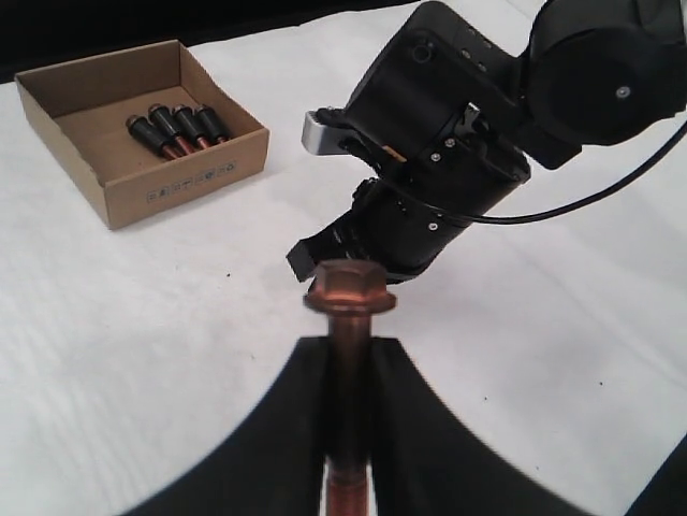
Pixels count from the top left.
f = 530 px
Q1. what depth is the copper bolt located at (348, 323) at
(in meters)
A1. About 0.106 m.

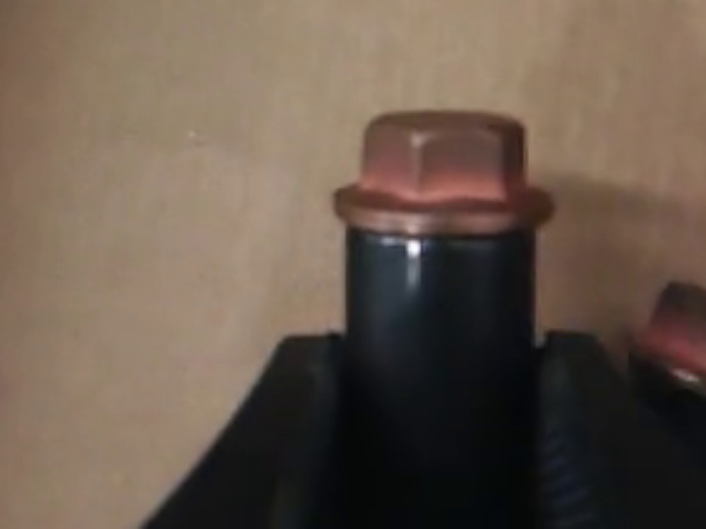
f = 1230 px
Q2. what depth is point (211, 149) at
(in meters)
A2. About 0.157 m.

